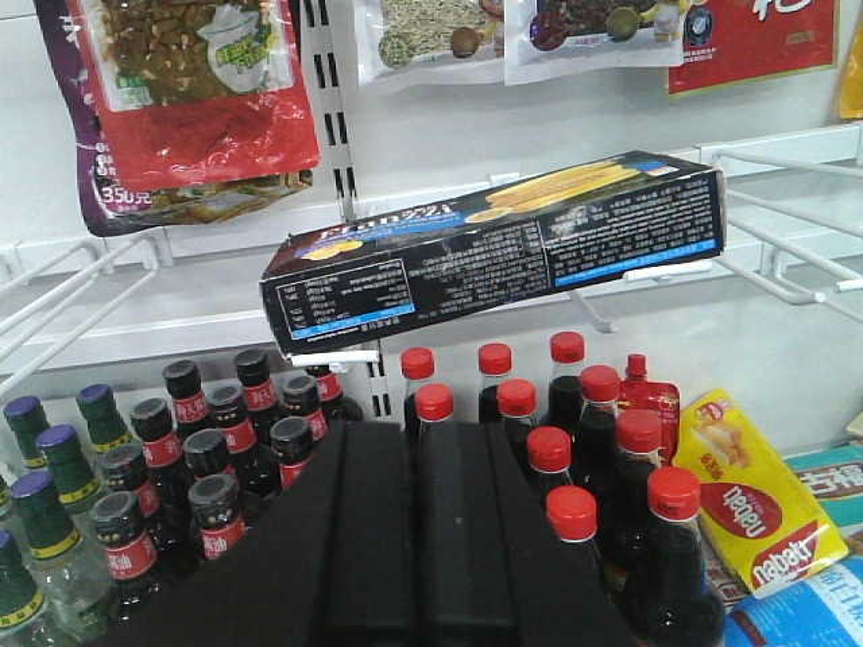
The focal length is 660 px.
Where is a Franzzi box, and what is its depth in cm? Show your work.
Position in the image: (499, 250)
Endpoints: (263, 306), (724, 192)
Size in pixels = sqrt((724 - 263)**2 + (306 - 192)**2) = 475 px
True size ~ 19.5 cm
Depth = focal length * true size / size in pixels = 660 * 19.5 / 475 = 27.1 cm
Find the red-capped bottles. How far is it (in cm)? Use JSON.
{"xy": [573, 526], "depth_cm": 43.6}
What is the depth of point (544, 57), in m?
0.490
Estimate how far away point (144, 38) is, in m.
0.454
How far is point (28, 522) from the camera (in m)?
0.501
